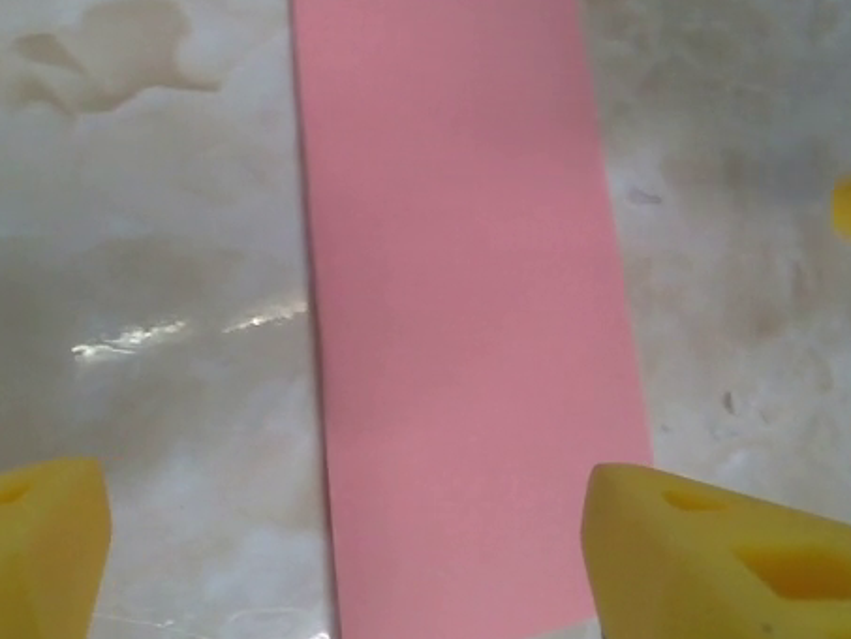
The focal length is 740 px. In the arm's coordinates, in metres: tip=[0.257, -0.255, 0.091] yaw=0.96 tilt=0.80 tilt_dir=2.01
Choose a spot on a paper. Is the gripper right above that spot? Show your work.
Paper: pixel (457, 277)
Where the gripper would land: (180, 448)
Offset right in the image ≈ 0.072 m
Offset up in the image ≈ 0.043 m
Image right, in the arm's axes = (cos(yaw), sin(yaw)) = (cos(0.96), sin(0.96)) = (0.574, 0.819)
Image up, in the arm's axes = (-sin(yaw), cos(yaw)) = (-0.819, 0.574)
Move = offset right · image right + offset up · image up = 0.072 · (0.574, 0.819) + 0.043 · (-0.819, 0.574) = (0.006, 0.084) m
Goal = tip + move = (0.257, -0.255) + (0.006, 0.084) = (0.263, -0.171) m
Length of the move = √(0.006² + 0.084²) = 0.084 m
Lined up (within 0.02 m)? 0.084 ≥ 0.02, so no
